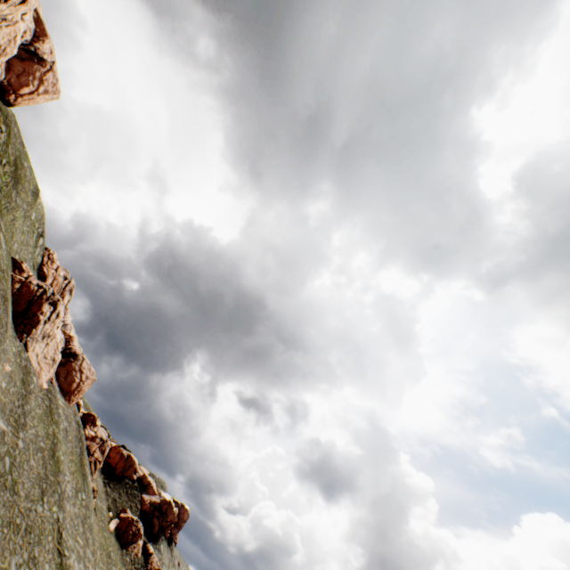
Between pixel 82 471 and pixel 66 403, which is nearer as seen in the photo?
pixel 82 471

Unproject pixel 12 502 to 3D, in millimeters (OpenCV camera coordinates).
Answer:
(-24978, 19925, 26078)

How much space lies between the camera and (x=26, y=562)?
2512 centimetres

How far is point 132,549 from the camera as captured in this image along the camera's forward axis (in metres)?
51.2

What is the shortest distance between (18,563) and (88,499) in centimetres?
1978

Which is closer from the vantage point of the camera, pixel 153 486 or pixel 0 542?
pixel 0 542

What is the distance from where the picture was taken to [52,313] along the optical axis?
140ft

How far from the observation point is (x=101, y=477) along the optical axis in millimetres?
56250

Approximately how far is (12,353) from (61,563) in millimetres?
23022

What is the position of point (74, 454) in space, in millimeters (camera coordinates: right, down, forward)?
(-30556, 24612, 41344)

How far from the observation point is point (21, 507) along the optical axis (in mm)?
27109

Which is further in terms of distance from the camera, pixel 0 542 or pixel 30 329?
pixel 30 329

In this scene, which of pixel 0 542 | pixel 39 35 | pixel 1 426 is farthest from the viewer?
pixel 39 35

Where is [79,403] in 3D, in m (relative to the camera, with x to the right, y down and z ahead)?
(-39.10, 22.48, 54.28)

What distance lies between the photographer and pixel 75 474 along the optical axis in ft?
130

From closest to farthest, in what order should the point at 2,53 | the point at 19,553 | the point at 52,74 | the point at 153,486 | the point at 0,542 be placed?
the point at 0,542 → the point at 19,553 → the point at 2,53 → the point at 52,74 → the point at 153,486

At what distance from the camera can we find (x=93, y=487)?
46438 mm

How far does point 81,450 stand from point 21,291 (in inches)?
1015

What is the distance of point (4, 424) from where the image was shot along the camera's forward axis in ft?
94.5

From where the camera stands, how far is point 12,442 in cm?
2894

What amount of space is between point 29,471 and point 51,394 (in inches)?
546

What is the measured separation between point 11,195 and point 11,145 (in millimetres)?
7571

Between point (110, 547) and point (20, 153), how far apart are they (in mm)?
64407
